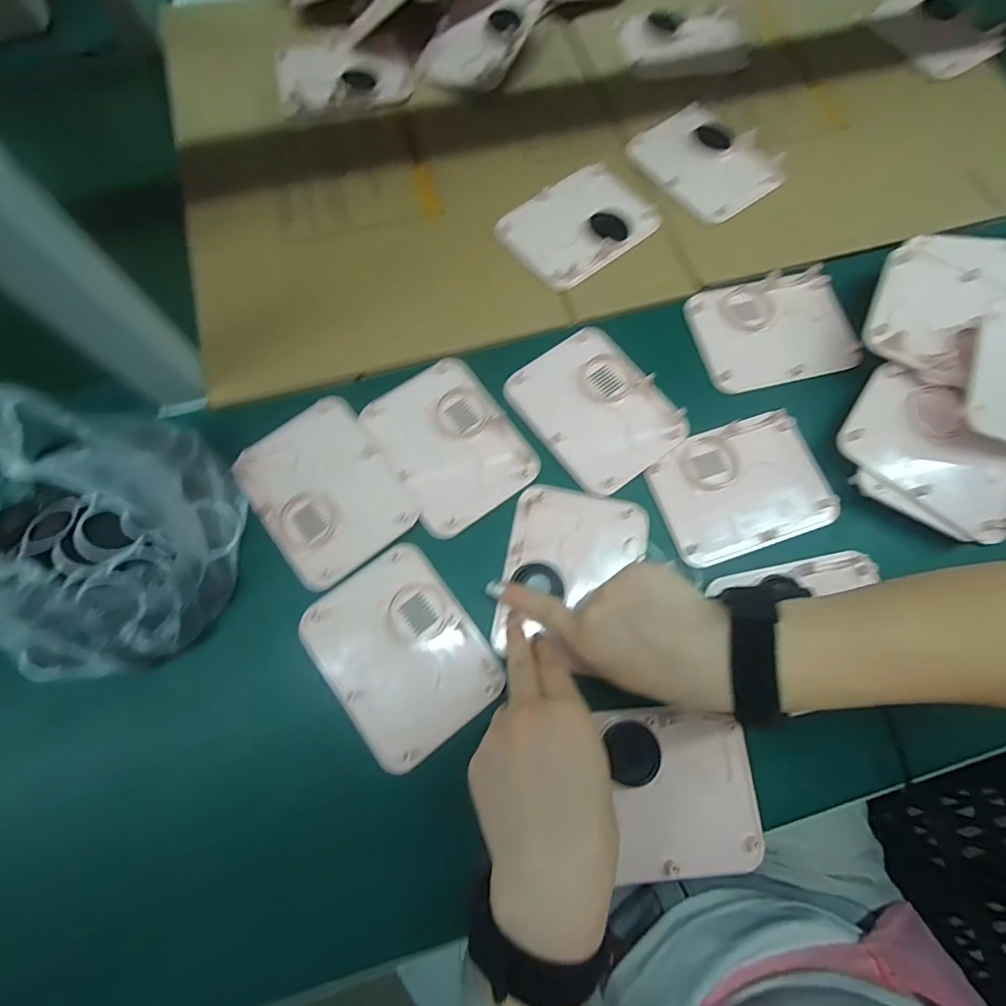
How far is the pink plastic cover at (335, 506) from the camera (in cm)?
37.1
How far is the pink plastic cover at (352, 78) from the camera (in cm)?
48.6
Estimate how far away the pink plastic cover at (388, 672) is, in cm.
33.8
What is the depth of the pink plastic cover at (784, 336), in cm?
42.0
